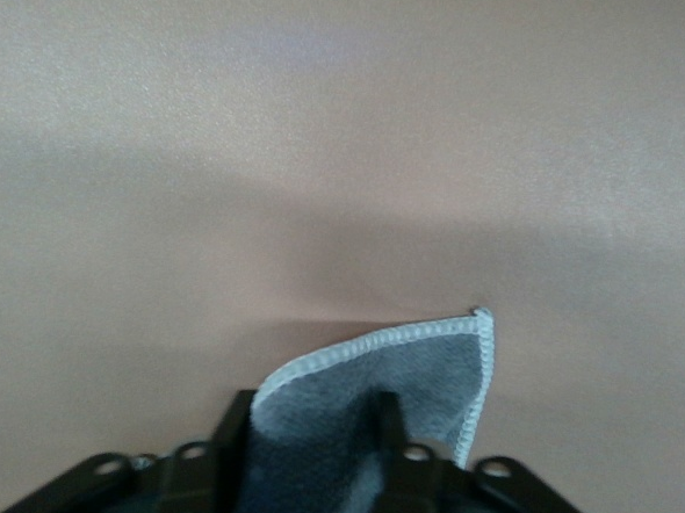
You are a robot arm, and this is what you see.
Tell me how far it is between the spot at column 455, row 11 and the spot at column 456, row 87. (in inches) Number only.
1.0
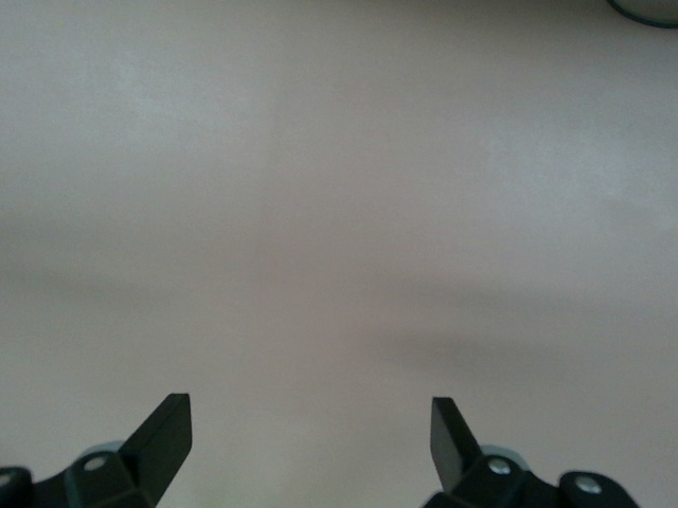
Tell me how far it is between the spot at column 497, row 78 and the spot at column 146, row 39. (in inches) Number only.
17.8
